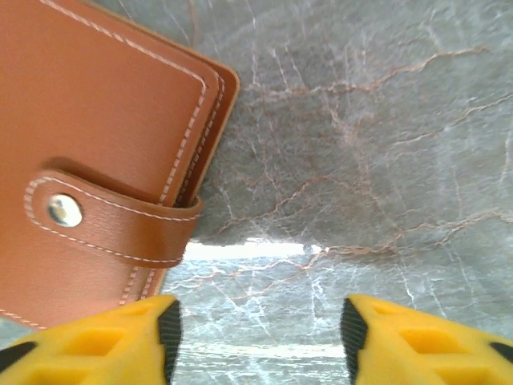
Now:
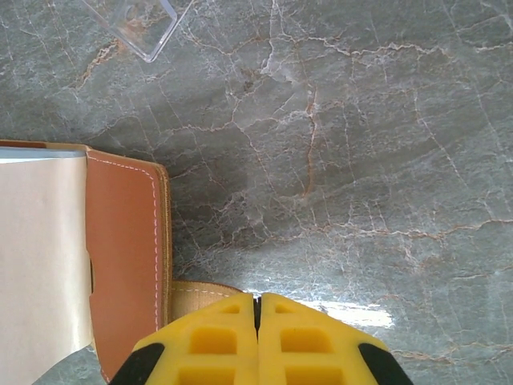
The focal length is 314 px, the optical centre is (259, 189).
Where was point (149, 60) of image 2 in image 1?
out of view
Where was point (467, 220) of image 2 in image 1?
[408, 59]
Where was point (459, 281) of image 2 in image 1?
[401, 146]
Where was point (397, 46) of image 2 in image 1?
out of view
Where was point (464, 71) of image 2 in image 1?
out of view
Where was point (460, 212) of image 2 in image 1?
[398, 48]
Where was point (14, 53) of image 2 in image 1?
out of view
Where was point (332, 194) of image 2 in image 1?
[226, 44]
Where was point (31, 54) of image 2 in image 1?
out of view
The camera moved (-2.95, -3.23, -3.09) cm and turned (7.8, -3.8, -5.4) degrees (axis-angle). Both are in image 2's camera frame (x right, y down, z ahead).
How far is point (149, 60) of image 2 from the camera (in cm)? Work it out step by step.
In image 1: out of view, so can't triangulate
Estimated depth ~ 13.4 cm
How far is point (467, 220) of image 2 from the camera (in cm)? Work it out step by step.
In image 1: (408, 59)
Lens distortion: small
Without the rotation = (408, 59) rotated by (-7.8, 3.8, 5.4) degrees = (437, 118)
Shift in y = 118 - 220 = -102 px
Pixels from centre = 118 - 189 = -71 px
Depth = (focal length * move down - pixels from centre * move ahead) / shift = (314 * (-3.23) - (-71) * (-3.09)) / (-102) = (-1014.22 - 219.39) / (-102) = -1233.61 / (-102) = 12.1 cm
